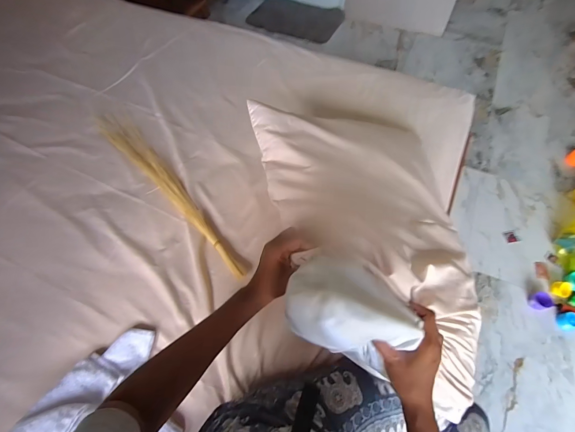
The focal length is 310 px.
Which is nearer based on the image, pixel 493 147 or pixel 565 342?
pixel 565 342

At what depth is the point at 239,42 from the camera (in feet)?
3.285

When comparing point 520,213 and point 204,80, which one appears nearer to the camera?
point 204,80

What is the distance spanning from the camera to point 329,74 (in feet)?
3.198

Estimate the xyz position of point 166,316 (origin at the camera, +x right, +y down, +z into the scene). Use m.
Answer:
(-0.235, 0.196, 0.597)

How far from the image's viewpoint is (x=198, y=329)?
413mm

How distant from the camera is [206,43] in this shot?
1.008 meters

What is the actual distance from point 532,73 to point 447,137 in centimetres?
127.2

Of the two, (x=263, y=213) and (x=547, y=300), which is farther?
(x=547, y=300)

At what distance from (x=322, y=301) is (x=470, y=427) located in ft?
1.582

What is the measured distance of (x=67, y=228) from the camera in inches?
27.13

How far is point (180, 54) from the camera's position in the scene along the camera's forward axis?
3.244 feet

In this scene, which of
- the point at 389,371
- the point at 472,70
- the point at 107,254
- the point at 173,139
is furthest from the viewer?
the point at 472,70

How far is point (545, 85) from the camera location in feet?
5.012

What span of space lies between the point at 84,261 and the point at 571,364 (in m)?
1.392

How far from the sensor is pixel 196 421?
0.525 meters

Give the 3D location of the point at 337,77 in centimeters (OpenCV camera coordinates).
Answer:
(15.7, -43.6, 96.8)

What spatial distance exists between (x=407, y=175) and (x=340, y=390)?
384 millimetres

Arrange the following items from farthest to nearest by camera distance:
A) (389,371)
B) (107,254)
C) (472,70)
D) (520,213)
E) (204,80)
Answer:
(472,70), (520,213), (204,80), (107,254), (389,371)

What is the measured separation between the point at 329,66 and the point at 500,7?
167.8 cm

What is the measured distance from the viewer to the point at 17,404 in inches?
22.47

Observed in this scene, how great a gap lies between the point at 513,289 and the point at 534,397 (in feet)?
1.077

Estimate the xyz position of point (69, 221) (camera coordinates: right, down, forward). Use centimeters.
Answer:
(-49.8, 1.4, 70.0)
